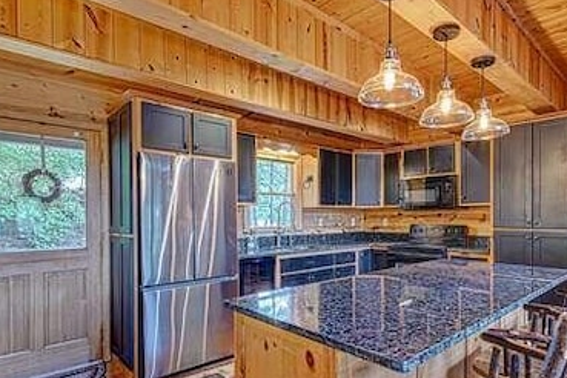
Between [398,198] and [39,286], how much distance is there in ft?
13.4

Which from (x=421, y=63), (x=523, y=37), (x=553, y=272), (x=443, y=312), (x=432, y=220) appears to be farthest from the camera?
(x=432, y=220)

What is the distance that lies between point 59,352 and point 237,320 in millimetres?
2446

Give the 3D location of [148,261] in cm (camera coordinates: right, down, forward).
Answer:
(-101, 56, 317)

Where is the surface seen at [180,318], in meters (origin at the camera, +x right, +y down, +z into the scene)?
(-0.81, 1.05, 3.29)

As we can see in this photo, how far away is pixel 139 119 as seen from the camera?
3.22 metres

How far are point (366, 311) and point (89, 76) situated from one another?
3.03m

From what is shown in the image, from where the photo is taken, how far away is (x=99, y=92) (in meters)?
3.79

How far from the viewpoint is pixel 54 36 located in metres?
2.54

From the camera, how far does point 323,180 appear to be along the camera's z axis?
5145 mm

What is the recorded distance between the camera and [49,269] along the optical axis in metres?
3.46

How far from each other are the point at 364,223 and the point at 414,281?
3731 millimetres

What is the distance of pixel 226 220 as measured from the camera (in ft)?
12.1

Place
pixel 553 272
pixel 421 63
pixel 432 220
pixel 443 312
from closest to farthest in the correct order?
pixel 443 312, pixel 553 272, pixel 421 63, pixel 432 220

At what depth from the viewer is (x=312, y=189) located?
5135 mm

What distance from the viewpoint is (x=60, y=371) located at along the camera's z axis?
3.38 metres

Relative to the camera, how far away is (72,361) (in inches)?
137

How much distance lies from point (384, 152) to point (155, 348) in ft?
12.3

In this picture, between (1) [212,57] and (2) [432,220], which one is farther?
(2) [432,220]

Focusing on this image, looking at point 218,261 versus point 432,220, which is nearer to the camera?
point 218,261

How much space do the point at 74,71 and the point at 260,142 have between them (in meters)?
1.91

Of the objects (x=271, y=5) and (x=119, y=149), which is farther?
(x=119, y=149)

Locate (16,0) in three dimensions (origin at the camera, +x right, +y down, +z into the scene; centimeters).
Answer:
(-142, -99, 240)
